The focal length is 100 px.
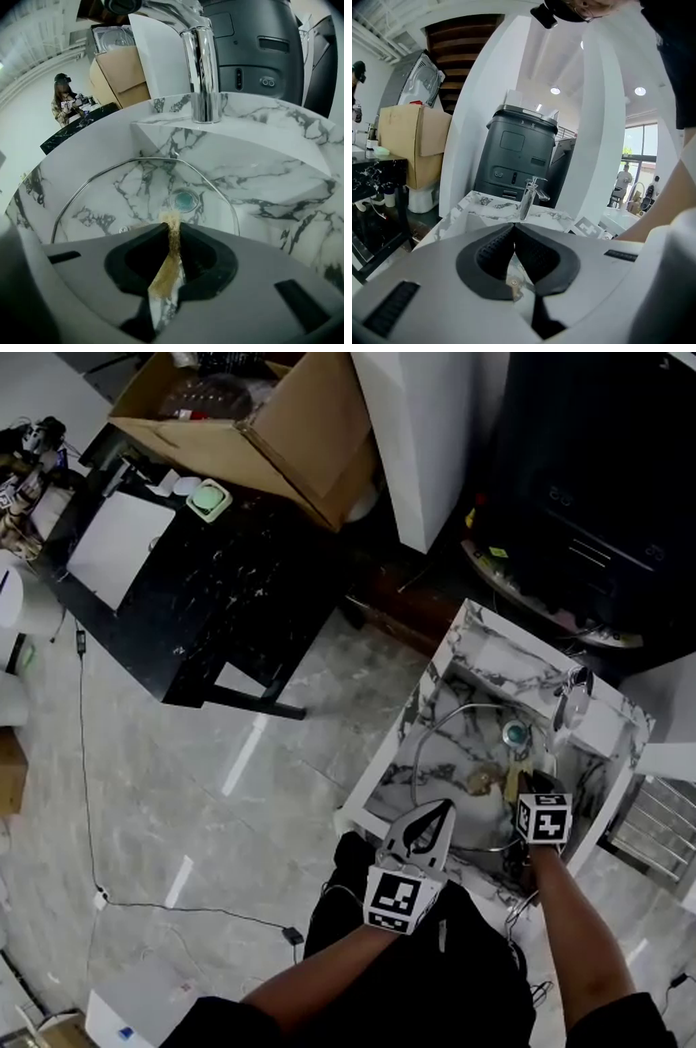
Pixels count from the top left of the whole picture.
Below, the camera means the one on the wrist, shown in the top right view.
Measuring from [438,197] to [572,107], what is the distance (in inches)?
229.53

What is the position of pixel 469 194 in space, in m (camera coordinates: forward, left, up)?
(0.351, 0.209, -0.087)

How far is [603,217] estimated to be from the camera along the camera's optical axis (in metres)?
0.555

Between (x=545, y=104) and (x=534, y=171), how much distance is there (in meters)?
4.837

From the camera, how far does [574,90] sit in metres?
3.767

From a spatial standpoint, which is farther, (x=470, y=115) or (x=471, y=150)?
(x=471, y=150)

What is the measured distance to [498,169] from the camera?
2.282ft

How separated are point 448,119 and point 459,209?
23.38 inches

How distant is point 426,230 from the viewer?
20.30 inches

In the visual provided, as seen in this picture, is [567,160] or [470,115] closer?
[470,115]

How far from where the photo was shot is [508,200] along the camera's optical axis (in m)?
0.414

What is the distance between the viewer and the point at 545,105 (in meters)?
4.299

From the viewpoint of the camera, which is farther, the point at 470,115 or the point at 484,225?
the point at 470,115

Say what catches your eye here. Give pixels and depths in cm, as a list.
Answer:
- dark appliance (516, 158): 70.5 cm

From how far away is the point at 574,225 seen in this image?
0.586ft

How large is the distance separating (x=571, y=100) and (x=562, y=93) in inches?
22.39

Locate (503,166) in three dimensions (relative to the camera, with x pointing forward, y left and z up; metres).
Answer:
(0.697, 0.142, 0.040)

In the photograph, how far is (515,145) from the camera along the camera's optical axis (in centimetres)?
69.1
